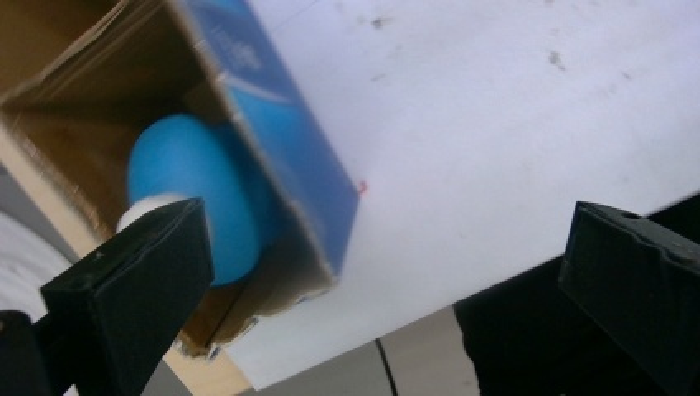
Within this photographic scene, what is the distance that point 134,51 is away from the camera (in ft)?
0.603

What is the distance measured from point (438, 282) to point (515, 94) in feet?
0.597

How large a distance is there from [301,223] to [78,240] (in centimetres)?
34.2

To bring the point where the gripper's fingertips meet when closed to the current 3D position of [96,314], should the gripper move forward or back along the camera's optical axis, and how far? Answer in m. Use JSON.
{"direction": "back", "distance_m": 0.058}

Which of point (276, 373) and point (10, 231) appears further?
point (10, 231)

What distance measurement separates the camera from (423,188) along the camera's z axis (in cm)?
32.1

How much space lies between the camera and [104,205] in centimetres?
18.3

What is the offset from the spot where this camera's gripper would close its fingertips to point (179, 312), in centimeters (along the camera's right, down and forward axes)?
(-4.7, 1.8, -3.5)

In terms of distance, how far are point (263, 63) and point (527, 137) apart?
0.728 feet

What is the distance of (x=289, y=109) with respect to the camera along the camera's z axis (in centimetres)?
23.9

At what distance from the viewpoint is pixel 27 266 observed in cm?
108.2

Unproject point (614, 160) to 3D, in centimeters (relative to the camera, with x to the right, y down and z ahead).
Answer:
(22.6, -3.2, 30.4)

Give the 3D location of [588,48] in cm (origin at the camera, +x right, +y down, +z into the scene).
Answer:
(18.9, -11.9, 28.2)

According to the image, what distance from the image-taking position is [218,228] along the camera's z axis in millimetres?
165

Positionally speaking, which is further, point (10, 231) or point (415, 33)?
point (10, 231)

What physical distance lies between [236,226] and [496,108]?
0.236 m

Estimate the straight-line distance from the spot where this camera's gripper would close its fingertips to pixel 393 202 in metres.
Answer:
0.215

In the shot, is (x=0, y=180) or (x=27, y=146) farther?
(x=0, y=180)

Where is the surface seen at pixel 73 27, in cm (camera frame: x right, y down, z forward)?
(-18.1, -11.2, 23.3)

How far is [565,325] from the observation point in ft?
1.499

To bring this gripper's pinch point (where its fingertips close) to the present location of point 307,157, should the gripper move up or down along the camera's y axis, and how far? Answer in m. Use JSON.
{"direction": "up", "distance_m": 0.033}

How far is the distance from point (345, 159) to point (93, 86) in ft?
0.615

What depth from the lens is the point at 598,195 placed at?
313mm

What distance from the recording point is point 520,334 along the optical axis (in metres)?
0.473

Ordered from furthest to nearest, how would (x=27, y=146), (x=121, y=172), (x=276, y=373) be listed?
(x=276, y=373), (x=121, y=172), (x=27, y=146)

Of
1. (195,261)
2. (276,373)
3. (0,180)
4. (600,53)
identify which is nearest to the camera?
(195,261)

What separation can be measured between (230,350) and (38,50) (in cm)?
31.1
